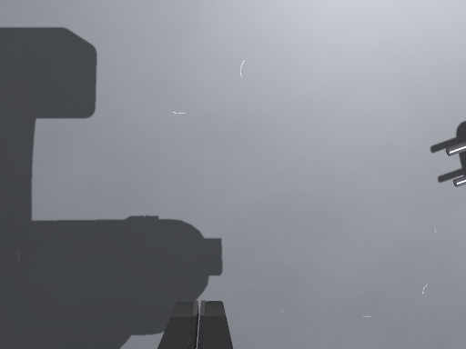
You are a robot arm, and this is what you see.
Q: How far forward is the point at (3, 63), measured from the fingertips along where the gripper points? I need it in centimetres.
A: Approximately 11.9 cm
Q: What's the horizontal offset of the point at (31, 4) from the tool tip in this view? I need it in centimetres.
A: 8.4 cm to the left
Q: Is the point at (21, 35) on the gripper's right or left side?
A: Left
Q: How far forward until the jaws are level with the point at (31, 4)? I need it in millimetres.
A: Approximately 118 mm
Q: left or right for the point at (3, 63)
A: Left
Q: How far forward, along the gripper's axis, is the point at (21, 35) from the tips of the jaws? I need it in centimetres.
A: Approximately 11.8 cm
